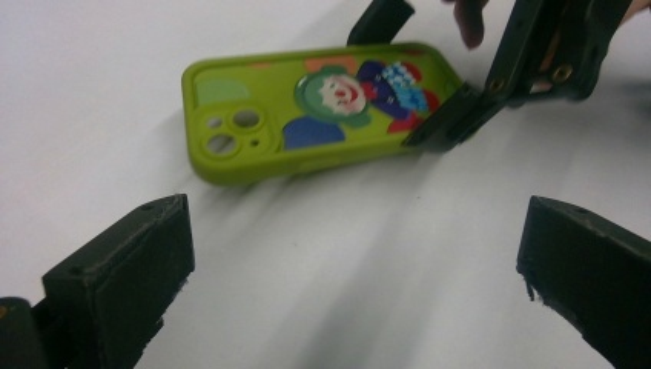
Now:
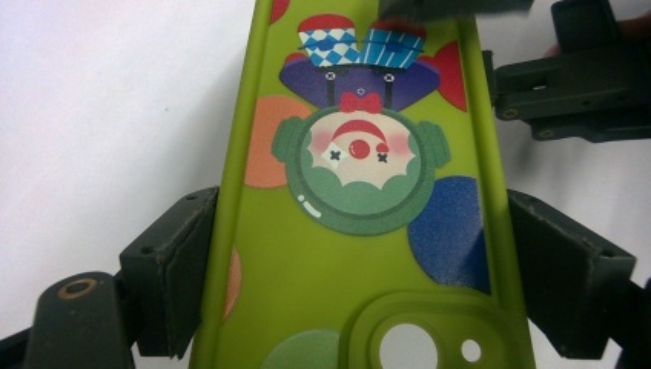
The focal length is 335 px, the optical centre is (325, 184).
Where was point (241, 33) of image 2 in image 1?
hidden
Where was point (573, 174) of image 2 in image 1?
[578, 172]
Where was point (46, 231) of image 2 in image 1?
[136, 174]
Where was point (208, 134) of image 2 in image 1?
hidden
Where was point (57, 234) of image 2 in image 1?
[144, 177]
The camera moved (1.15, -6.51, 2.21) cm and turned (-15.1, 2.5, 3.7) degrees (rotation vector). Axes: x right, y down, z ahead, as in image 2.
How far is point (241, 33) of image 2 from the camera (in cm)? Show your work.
In image 1: hidden, so can't triangulate
Depth by eye ~ 18.4 cm
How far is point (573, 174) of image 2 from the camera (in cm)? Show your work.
In image 1: (578, 172)
Lens distortion: small
Corrected for the turn = (578, 172) rotated by (15.1, -2.5, -3.7) degrees = (564, 66)
Shift in y = 66 - 174 = -108 px
Pixels from centre = 66 - 184 = -118 px
Depth = (focal length * move down - pixels from centre * move ahead) / shift = (335 * (-6.51) - (-118) * 2.21) / (-108) = (-2180.85 - (-260.78)) / (-108) = -1920.07 / (-108) = 17.8 cm
